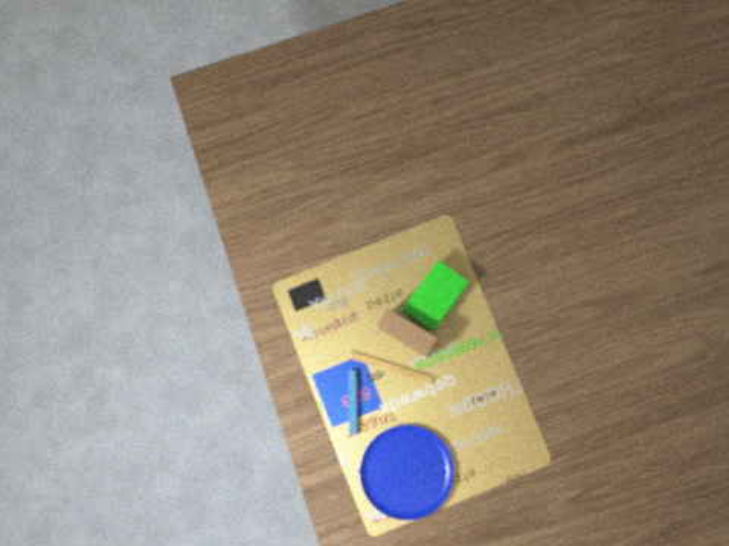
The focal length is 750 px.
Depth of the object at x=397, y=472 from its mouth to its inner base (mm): 9
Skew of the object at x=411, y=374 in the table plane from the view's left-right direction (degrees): 18
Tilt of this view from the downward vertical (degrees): 11
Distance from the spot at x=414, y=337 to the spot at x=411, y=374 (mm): 78
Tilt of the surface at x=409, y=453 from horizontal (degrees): 0
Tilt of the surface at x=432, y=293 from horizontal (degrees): 0
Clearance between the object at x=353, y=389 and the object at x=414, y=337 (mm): 75
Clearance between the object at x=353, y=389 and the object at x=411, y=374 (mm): 16
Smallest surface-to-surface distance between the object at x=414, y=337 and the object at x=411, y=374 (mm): 27
